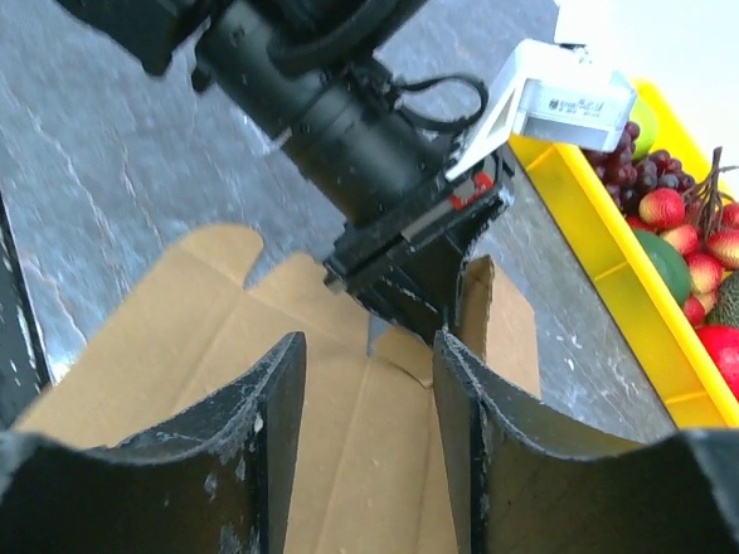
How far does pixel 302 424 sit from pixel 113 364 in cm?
10.6

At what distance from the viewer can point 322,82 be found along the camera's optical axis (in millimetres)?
208

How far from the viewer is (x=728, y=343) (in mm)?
410

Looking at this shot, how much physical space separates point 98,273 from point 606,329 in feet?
1.343

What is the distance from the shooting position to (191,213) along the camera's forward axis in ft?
1.026

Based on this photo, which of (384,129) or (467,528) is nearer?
(467,528)

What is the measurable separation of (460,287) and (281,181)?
16.5cm

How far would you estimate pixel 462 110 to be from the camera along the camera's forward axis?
19.32 inches

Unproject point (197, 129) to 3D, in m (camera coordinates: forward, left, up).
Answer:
(0.342, 0.119, 0.102)

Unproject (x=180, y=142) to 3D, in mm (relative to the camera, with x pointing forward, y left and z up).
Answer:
(331, 126, 90)

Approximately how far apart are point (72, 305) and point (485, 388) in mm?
240

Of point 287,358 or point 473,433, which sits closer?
point 473,433

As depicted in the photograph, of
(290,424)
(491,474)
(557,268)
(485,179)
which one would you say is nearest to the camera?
(491,474)

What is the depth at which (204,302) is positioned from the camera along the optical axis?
0.954ft

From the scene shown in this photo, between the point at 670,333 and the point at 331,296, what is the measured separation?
29.1cm

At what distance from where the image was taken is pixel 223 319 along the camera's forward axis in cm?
29.2

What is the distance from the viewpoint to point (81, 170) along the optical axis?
0.292 metres

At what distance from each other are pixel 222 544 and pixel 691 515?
58 millimetres

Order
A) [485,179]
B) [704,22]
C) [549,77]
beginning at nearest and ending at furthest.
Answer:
[549,77] → [485,179] → [704,22]

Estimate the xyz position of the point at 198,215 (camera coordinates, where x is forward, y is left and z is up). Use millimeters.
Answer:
(314, 109, 39)

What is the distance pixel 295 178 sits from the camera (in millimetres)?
362

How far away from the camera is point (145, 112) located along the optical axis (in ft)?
1.078

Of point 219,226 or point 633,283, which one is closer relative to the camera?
point 219,226
